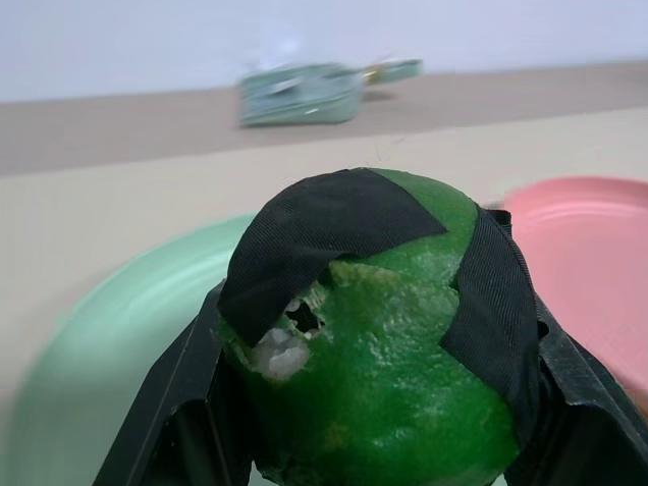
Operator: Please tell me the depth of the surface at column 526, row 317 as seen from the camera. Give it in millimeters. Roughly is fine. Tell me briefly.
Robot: 63 millimetres from the camera.
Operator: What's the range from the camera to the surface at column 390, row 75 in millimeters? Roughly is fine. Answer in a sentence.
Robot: The camera is 440 millimetres from the surface at column 390, row 75.
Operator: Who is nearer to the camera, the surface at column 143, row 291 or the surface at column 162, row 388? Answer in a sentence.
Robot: The surface at column 162, row 388 sits closer.
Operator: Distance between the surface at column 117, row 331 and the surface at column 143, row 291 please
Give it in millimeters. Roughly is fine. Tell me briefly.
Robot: Best guess: 24 millimetres.
